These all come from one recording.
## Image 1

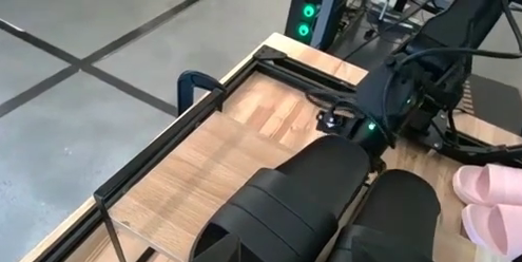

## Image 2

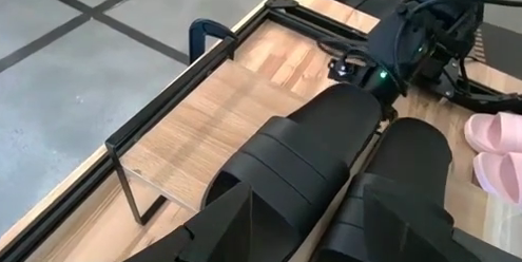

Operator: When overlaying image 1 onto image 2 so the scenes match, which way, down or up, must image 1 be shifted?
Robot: up
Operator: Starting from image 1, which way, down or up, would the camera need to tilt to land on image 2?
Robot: down
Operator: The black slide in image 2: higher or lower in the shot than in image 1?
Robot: higher
